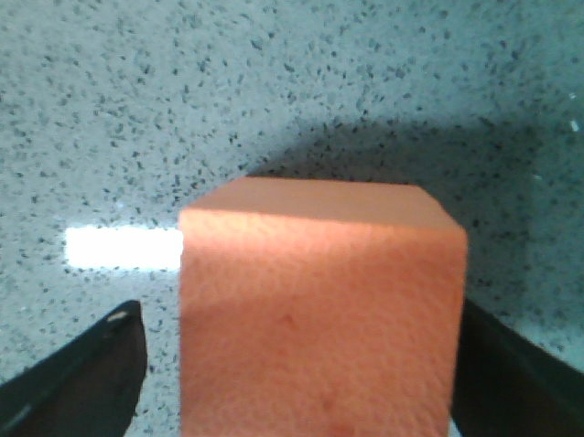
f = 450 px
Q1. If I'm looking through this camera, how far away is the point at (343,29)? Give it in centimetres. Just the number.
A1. 14.4

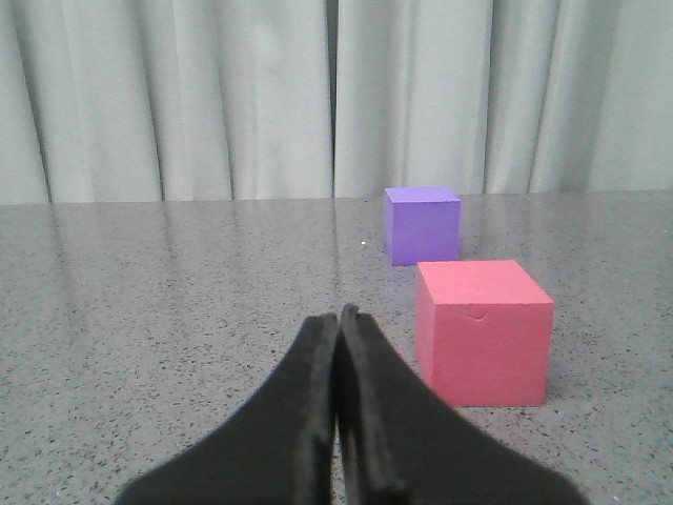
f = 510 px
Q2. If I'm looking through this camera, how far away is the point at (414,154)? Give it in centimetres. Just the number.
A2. 72.3

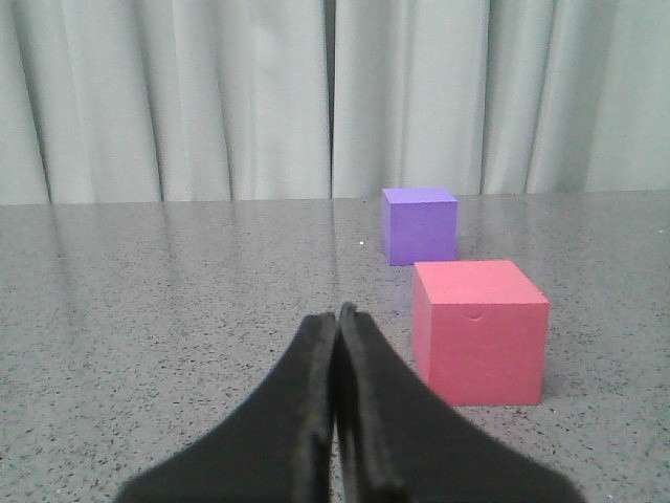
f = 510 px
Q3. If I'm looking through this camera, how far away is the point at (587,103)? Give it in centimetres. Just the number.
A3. 71.2

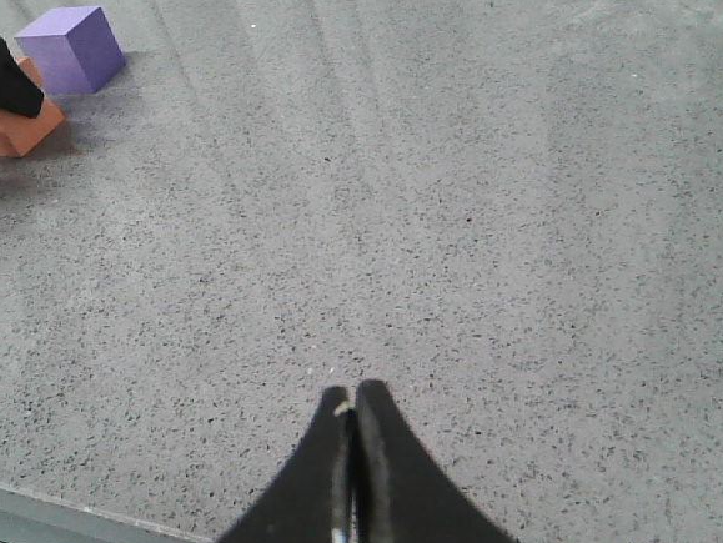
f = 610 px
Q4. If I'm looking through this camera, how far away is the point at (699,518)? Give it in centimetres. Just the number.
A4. 24.2

